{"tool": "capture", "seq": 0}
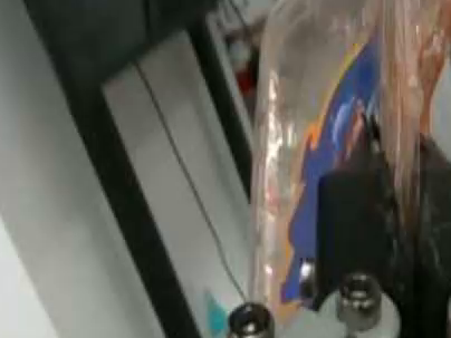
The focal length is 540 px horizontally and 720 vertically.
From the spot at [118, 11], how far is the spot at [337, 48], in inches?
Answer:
about 31.5 inches
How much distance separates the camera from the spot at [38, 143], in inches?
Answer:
about 36.5 inches
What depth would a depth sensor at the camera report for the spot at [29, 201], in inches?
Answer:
about 35.1 inches
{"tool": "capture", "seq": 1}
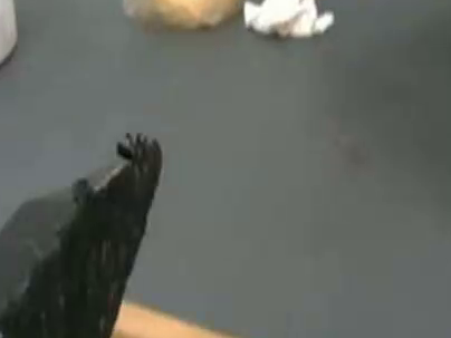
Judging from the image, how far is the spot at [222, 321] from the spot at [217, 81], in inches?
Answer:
about 7.6 inches
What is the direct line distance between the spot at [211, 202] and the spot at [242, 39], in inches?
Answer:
about 7.0 inches
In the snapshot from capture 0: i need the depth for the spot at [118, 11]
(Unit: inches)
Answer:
about 35.7 inches
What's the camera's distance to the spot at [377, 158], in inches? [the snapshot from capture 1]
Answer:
about 12.3 inches
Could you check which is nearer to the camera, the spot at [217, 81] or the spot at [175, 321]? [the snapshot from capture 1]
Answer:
the spot at [175, 321]
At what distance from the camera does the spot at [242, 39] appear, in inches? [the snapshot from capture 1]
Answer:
about 18.1 inches
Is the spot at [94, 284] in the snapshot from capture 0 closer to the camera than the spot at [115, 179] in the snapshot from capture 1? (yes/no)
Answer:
no
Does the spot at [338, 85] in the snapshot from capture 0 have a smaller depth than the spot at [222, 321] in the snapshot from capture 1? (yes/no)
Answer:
yes
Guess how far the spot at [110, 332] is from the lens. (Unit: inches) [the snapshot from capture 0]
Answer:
about 38.7 inches
